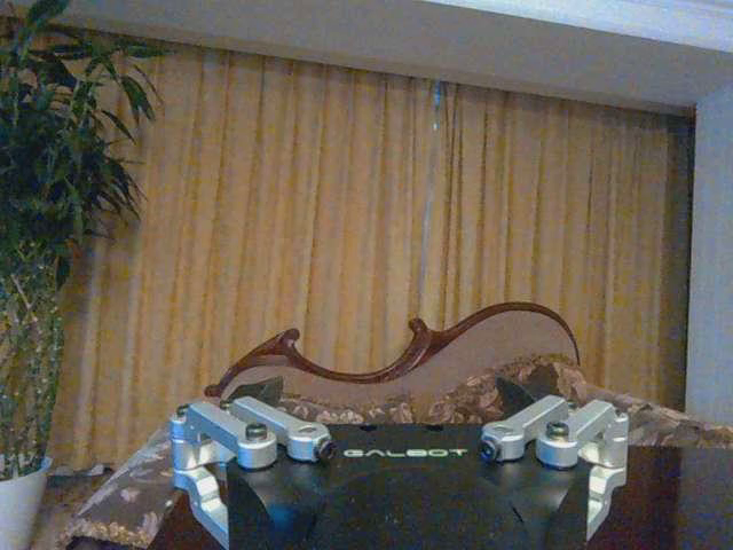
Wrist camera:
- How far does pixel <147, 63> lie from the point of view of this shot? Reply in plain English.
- Pixel <147, 63> appears at a camera distance of 2.4 meters.
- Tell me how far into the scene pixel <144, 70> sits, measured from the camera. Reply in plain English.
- Pixel <144, 70> appears at a camera distance of 2.4 meters.
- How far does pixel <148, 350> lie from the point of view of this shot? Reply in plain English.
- The camera's distance to pixel <148, 350> comes out to 2.3 meters.
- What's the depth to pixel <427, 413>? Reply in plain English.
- The depth at pixel <427, 413> is 1.8 meters.
